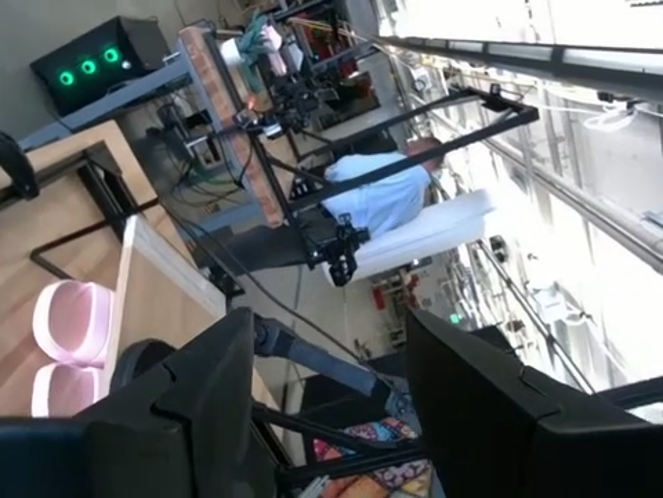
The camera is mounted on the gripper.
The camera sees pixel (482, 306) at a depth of 5391 mm.
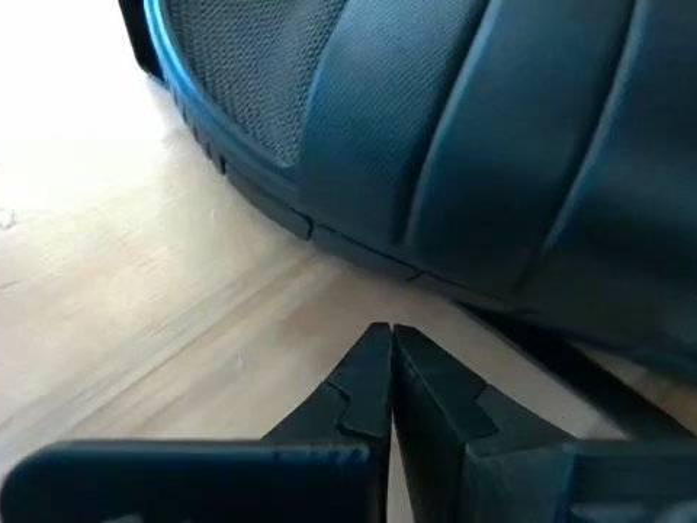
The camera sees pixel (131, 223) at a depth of 122 mm.
